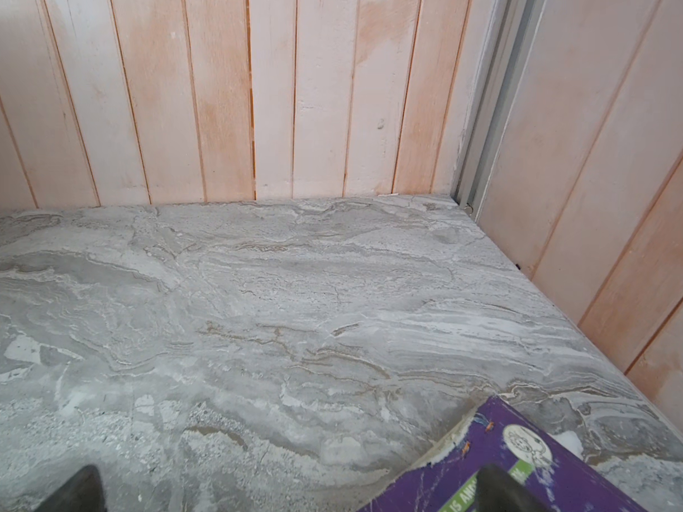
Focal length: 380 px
| point (2, 441) camera depth | 19 centimetres |
| point (270, 338) observed depth | 27 centimetres |
| point (281, 29) depth estimate | 41 centimetres |
